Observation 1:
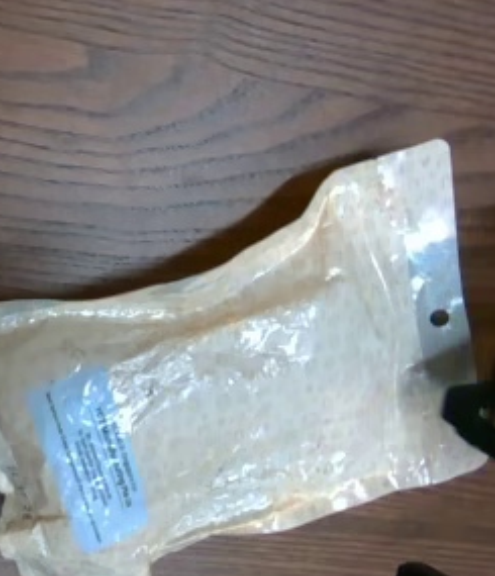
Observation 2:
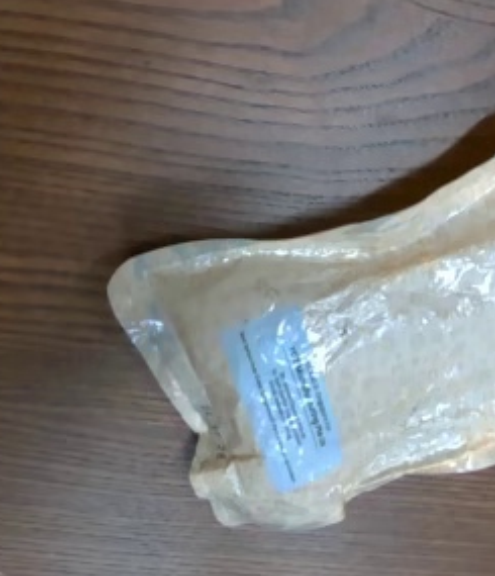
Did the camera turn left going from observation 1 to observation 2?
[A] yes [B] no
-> [A] yes
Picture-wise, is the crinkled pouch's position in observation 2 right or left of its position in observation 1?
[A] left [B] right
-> [B] right
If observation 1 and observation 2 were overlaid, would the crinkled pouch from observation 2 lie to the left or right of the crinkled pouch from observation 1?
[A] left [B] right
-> [B] right
